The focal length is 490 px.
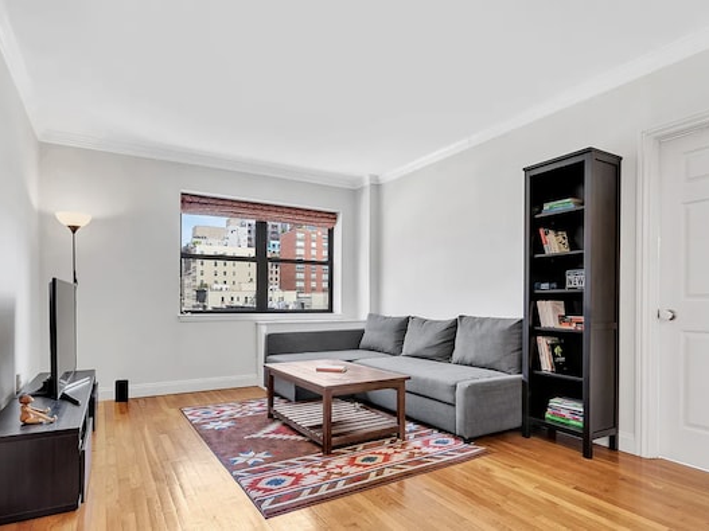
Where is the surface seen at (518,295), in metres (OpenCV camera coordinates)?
(1.28, 0.23, 3.77)

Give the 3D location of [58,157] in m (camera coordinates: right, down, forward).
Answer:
(-2.57, -0.94, 4.25)

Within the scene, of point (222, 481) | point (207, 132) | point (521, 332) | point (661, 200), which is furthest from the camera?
point (207, 132)

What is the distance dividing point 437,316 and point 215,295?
232cm

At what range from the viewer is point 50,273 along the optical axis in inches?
165

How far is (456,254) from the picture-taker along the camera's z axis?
446 centimetres

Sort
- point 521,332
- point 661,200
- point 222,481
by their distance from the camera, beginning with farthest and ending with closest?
1. point 521,332
2. point 222,481
3. point 661,200

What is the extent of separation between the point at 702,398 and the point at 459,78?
2.83m

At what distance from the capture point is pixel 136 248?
180 inches

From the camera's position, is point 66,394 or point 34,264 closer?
point 66,394

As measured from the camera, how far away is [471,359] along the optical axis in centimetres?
374

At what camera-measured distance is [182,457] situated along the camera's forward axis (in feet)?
9.40

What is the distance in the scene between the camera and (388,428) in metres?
3.17

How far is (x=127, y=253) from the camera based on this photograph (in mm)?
4519

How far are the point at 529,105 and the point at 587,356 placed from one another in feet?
6.17

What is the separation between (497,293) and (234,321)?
2630 mm

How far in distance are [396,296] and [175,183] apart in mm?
2569

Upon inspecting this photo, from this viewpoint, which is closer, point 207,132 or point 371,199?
point 207,132

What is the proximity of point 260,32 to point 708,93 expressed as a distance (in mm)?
2306

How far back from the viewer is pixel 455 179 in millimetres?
4516

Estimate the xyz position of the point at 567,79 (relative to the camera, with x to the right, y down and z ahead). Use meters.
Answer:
(1.39, -1.22, 3.16)

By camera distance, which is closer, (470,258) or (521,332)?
(521,332)

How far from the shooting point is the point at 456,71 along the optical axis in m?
3.06
